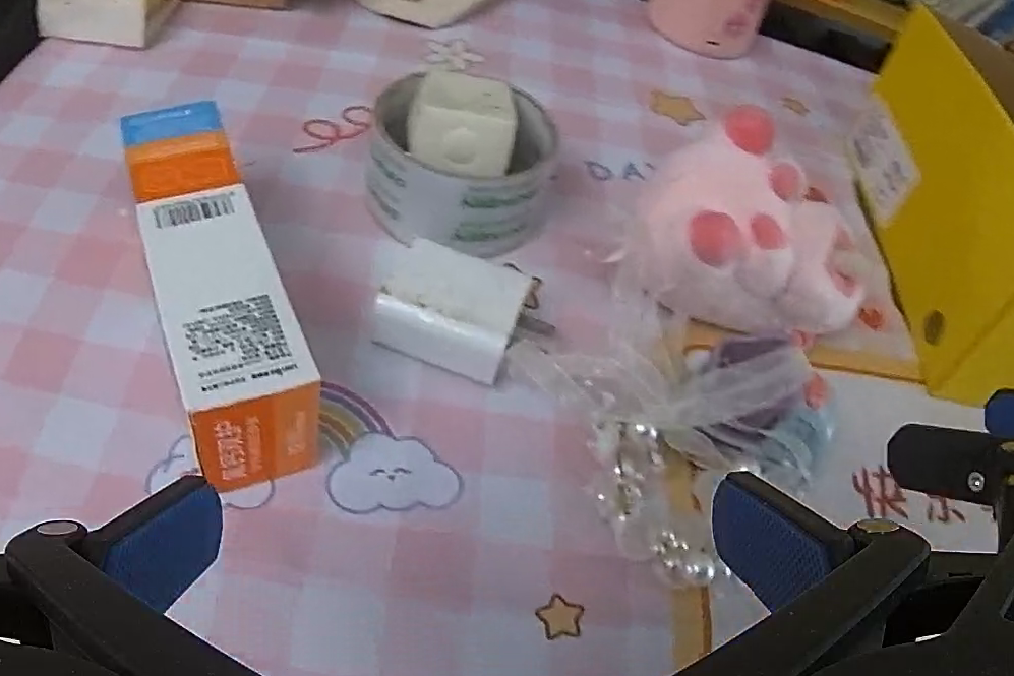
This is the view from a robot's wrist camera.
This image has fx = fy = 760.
### Which half of the picture (left or right) would you mask so that the pink plush paw toy disappears?
Right.

### If this image were projected onto a thin translucent screen, which side of the pink plush paw toy would the white plug adapter seem to be on, right or left, to someone standing beside the projector?
Left.

